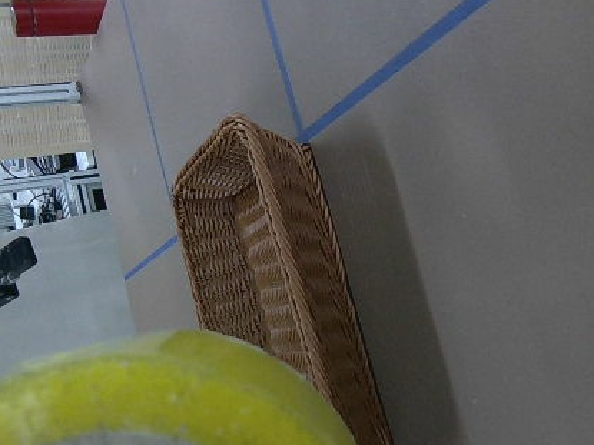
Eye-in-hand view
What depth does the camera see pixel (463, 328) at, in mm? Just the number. 435
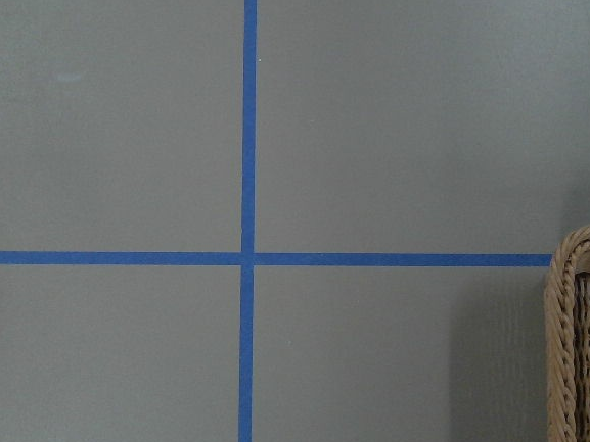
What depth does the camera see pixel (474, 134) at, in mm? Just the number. 392
